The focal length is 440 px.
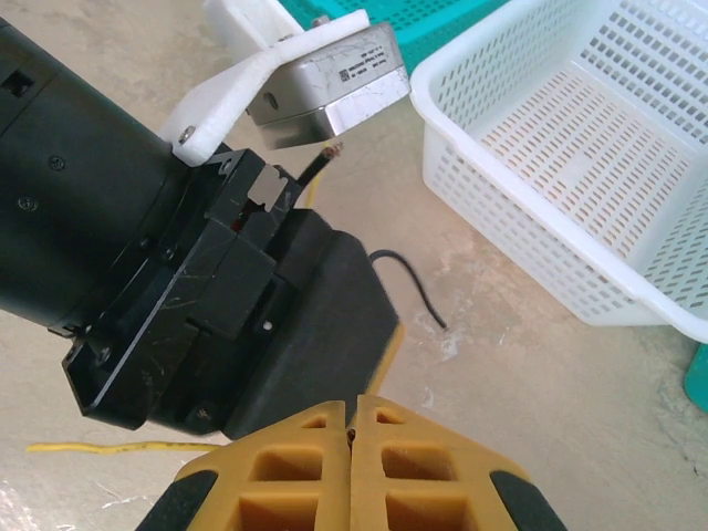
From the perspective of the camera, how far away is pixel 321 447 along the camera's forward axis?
2.81 inches

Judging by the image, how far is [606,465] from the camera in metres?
0.310

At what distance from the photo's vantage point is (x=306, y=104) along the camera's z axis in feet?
0.419

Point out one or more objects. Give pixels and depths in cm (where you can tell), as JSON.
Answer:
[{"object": "white basket", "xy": [575, 166], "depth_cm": 42.6}, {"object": "yellow wire", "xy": [101, 448]}]

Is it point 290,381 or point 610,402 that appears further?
point 610,402

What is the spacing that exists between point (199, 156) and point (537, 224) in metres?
0.243

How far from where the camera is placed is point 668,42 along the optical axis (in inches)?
17.31

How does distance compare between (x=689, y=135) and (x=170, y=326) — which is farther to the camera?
(x=689, y=135)

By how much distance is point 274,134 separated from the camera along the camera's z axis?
5.80 inches

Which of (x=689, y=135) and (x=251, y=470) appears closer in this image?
(x=251, y=470)

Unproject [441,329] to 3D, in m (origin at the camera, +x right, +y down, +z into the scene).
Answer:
(0.069, 0.051, 0.334)

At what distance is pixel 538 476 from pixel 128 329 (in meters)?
0.301

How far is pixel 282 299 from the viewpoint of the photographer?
0.374 ft

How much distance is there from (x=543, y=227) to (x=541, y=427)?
145mm

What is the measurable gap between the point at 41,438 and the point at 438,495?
0.289 meters

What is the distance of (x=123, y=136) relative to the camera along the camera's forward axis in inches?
3.93

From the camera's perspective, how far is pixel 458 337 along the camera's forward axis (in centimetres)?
33.3

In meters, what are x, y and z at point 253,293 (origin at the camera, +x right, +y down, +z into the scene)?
(-0.022, 0.007, 0.097)
